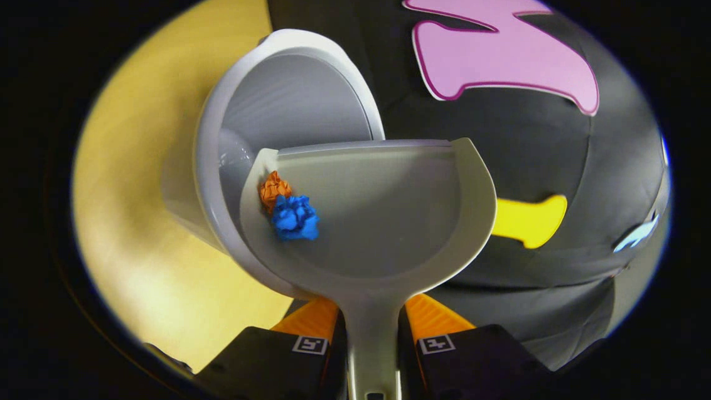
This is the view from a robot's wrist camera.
**Question:** What's the range from the camera to the white dustpan at [382, 218]?
**Answer:** 161mm

**Question:** What's the range from the camera to the black booth wall at [501, 154]?
**Answer:** 193mm

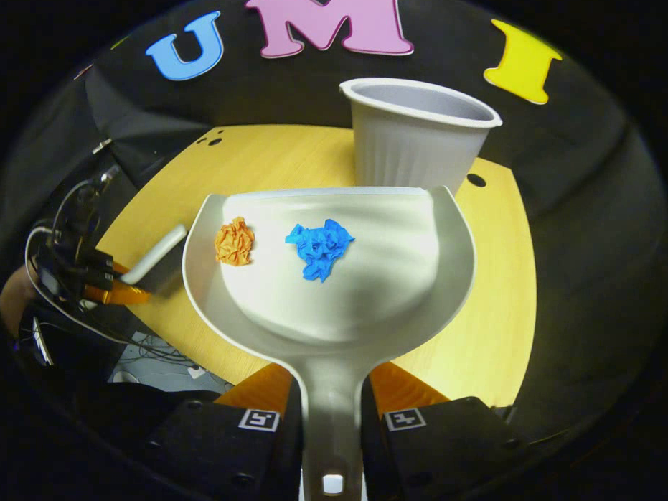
**Question:** What's the range from the camera to the dustpan at [328, 278]?
**Answer:** 165mm

**Question:** What's the range from the camera to the surface at [463, 291]?
**Answer:** 122mm

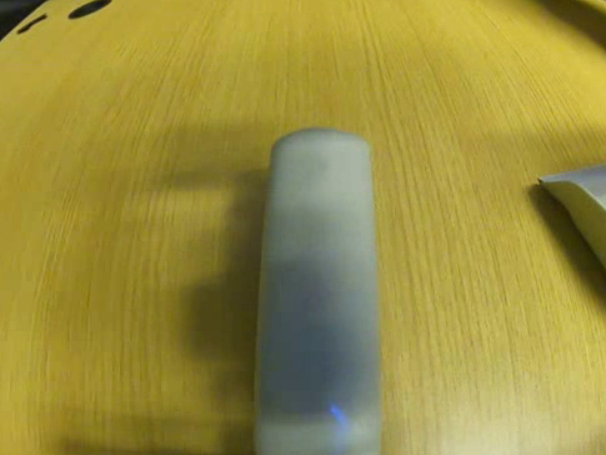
**Question:** What's the range from the camera to the broom at [317, 331]?
**Answer:** 101mm

**Question:** What's the range from the camera to the surface at [95, 450]?
**Answer:** 139mm

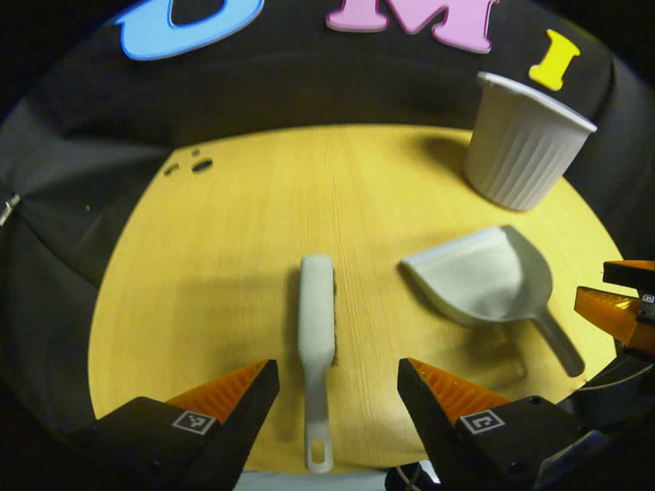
**Question:** What's the range from the camera to the surface at [210, 374]?
**Answer:** 221mm

**Question:** What's the range from the camera to the surface at [339, 283]?
**Answer:** 285mm

